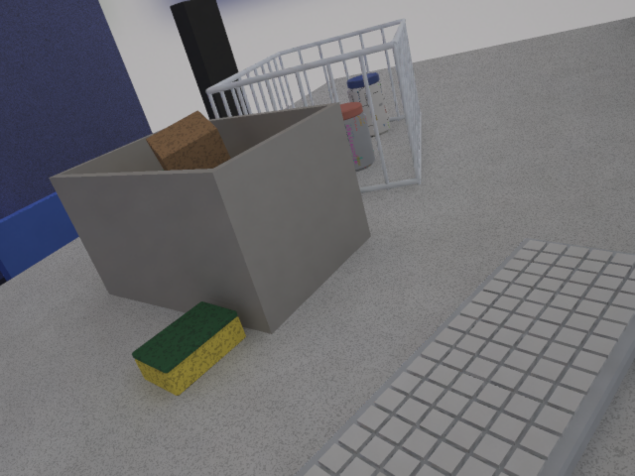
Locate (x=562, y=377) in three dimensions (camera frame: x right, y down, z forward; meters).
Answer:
(0.161, 0.092, 0.322)

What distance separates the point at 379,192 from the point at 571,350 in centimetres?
43.2

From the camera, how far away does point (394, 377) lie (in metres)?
0.36

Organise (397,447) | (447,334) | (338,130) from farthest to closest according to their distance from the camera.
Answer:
(338,130)
(447,334)
(397,447)

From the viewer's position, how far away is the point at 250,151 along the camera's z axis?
440mm

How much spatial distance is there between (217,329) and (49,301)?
371 millimetres

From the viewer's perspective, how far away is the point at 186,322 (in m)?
0.47

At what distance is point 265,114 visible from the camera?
600mm

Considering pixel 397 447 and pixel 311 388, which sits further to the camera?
pixel 311 388

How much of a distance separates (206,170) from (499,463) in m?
0.31

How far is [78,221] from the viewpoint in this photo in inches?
23.68

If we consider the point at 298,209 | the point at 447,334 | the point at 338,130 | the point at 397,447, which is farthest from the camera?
the point at 338,130

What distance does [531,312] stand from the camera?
0.38m

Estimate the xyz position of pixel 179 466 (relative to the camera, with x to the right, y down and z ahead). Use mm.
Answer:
(-101, 167, 357)

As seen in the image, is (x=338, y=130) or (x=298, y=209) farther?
(x=338, y=130)

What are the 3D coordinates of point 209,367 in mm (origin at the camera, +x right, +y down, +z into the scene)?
(-99, 119, 450)

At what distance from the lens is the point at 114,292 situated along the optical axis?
64.6 centimetres

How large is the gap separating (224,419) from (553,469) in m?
0.24

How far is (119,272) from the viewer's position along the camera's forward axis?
606mm

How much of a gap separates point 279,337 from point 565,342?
0.25 meters

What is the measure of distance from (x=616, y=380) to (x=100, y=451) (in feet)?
1.25

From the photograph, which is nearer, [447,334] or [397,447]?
[397,447]

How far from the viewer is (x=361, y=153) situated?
834mm
